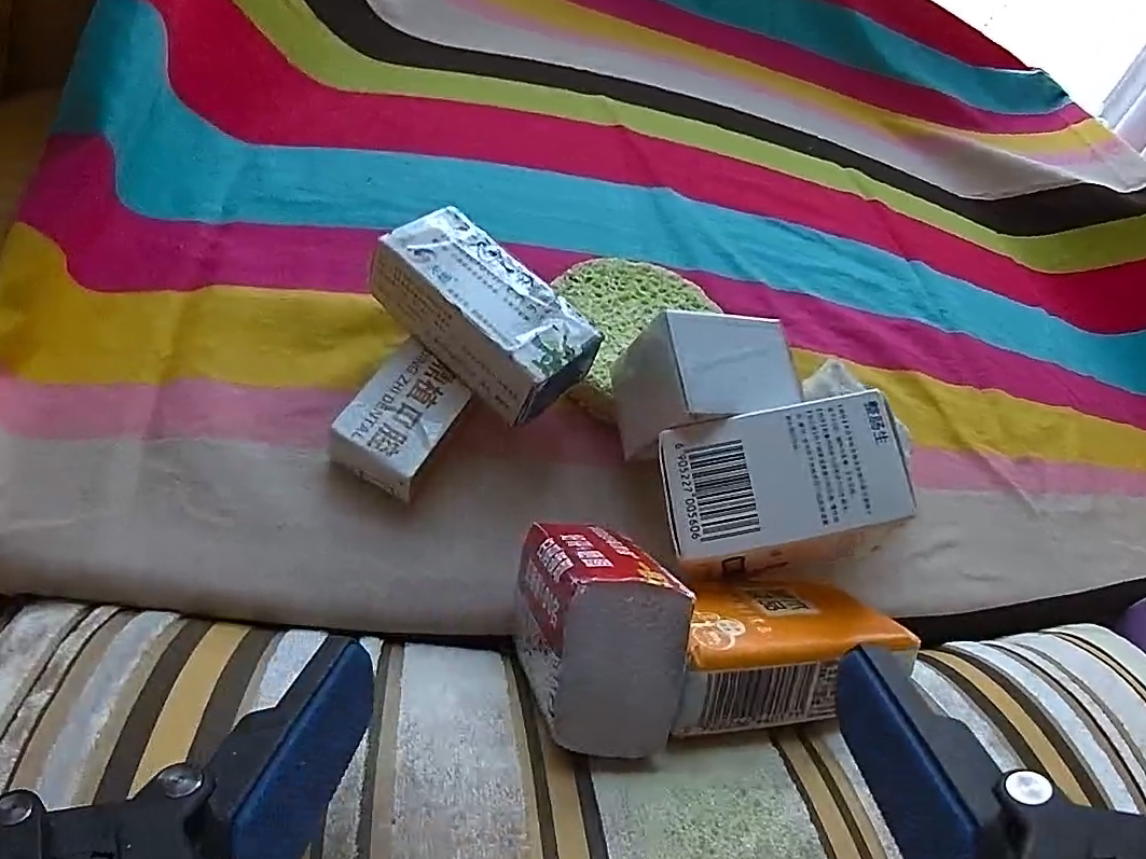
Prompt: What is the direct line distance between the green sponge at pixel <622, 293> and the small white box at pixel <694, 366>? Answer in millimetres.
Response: 80 mm.

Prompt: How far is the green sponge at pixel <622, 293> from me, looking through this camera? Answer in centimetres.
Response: 25.1 cm.

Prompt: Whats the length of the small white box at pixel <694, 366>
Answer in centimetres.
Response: 5.6 cm.

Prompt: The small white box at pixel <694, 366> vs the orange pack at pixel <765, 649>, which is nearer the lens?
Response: The orange pack.

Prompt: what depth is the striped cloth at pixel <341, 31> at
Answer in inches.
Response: 12.4 in.

